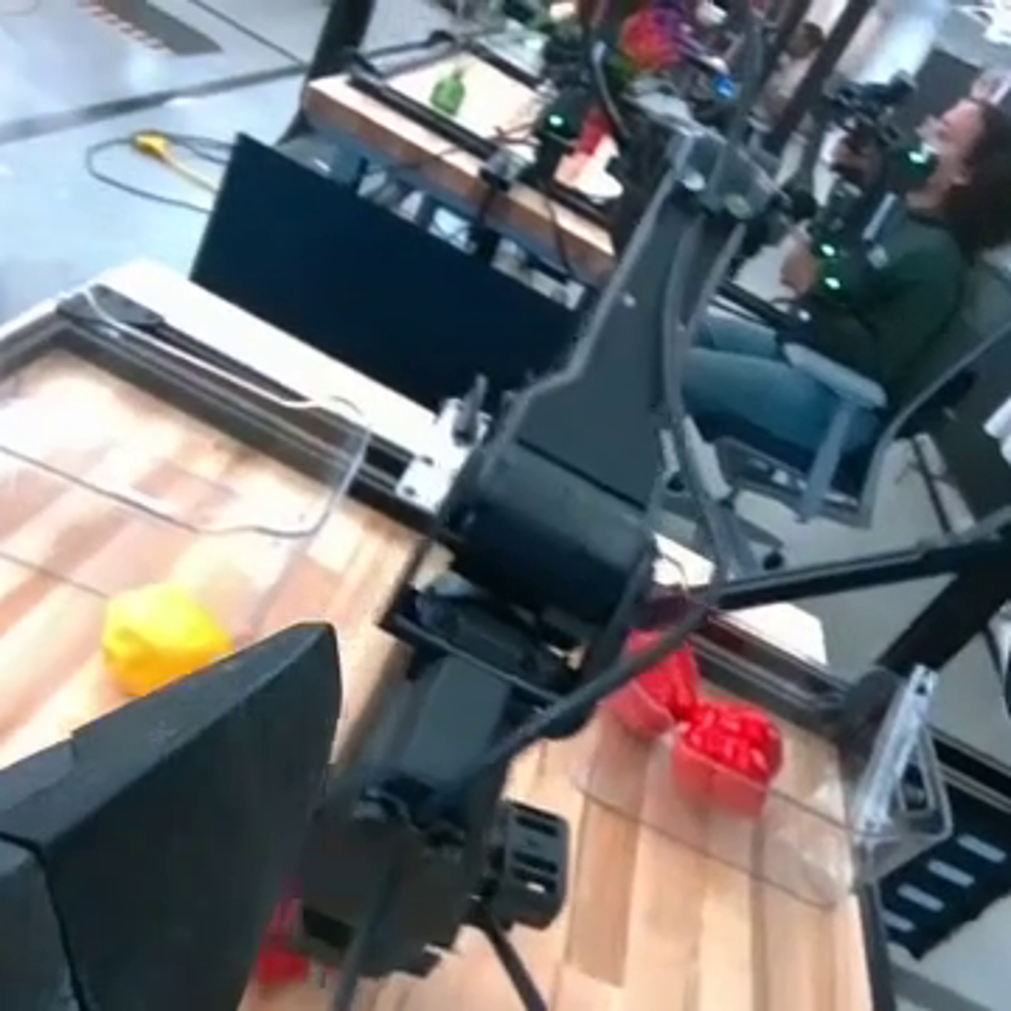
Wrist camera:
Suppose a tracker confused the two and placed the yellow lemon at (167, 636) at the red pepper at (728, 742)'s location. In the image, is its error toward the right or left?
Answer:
Right
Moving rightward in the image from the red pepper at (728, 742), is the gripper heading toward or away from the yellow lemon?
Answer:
Away from
